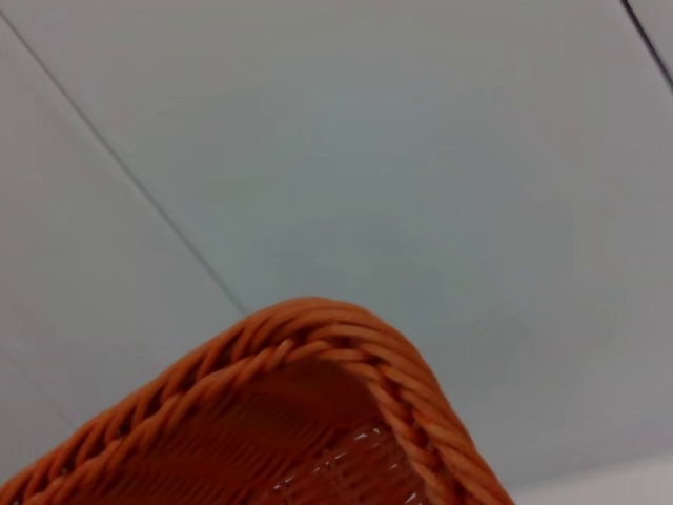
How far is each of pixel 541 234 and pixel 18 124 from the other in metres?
0.450

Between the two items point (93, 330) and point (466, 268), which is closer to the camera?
point (466, 268)

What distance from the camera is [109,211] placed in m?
0.582

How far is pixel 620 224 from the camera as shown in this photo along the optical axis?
43.1 centimetres

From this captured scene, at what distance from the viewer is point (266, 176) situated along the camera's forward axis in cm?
50.9

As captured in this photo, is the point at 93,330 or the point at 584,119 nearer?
the point at 584,119

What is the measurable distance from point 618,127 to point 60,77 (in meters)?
0.426

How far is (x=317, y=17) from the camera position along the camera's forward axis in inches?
17.04

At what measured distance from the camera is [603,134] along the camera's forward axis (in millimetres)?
407

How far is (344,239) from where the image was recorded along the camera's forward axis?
514 millimetres

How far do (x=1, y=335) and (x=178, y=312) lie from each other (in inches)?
10.35

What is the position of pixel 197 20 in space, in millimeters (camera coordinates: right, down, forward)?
(-106, -169, 463)

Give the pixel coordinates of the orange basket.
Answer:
(314, 422)

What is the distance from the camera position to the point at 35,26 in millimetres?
509

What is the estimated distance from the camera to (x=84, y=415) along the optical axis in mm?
761

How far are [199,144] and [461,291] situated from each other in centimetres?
24.0

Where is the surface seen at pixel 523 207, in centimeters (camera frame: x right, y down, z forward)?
(12.6, -3.2, 44.8)
